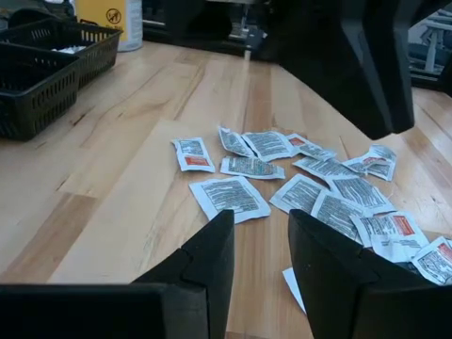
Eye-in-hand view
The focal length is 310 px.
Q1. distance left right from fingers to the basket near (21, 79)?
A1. left: 25.5 cm

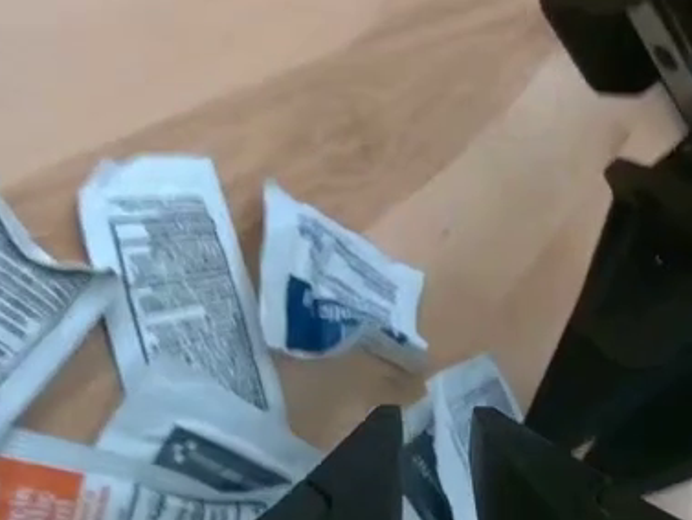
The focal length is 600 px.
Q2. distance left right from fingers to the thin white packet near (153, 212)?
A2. left: 5.5 cm

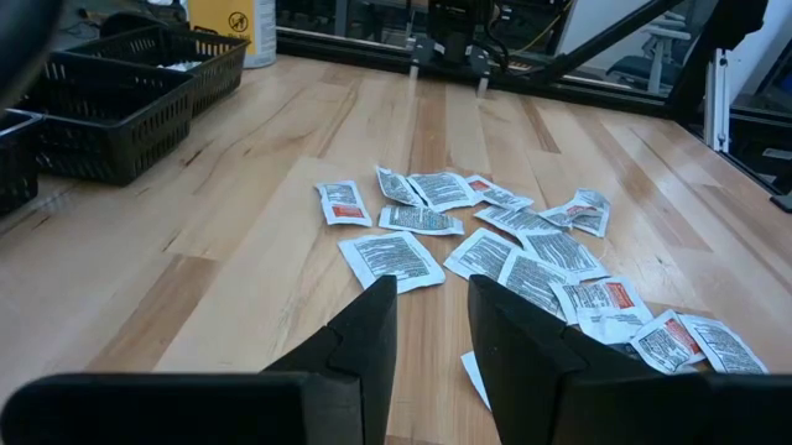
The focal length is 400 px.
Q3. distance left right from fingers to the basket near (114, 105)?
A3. left: 25.8 cm

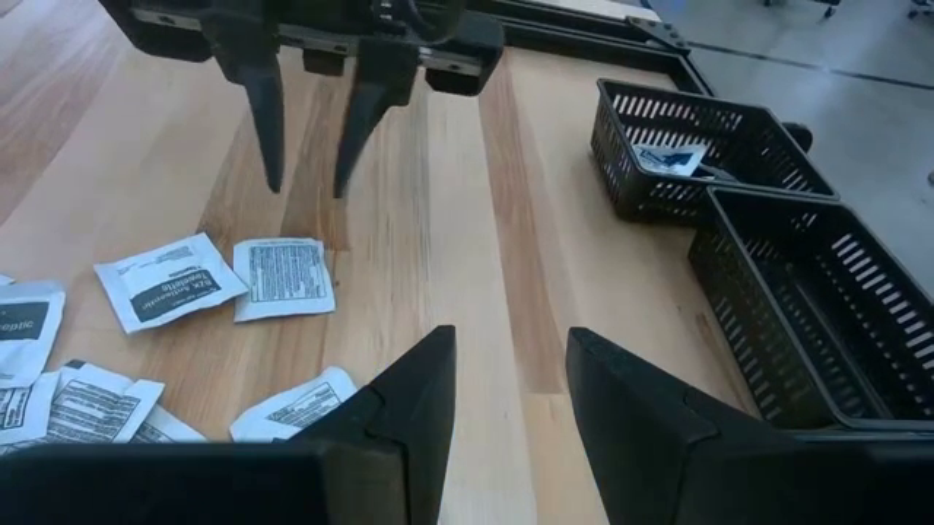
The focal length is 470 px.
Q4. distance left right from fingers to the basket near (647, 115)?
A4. right: 13.5 cm

